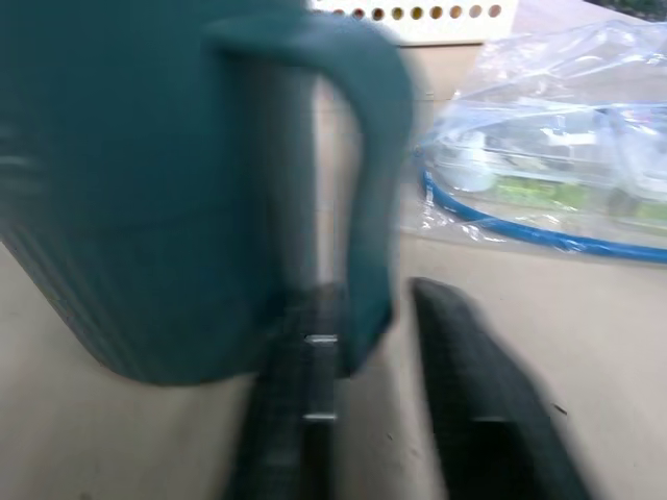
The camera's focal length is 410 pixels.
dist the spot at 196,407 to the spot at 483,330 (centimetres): 6.7
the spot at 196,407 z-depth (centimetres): 9.6
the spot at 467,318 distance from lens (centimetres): 7.6
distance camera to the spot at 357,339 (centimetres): 8.4
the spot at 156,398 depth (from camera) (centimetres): 10.1
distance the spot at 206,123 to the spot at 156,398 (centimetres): 7.1
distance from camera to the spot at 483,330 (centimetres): 7.4
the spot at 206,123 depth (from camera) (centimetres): 6.5
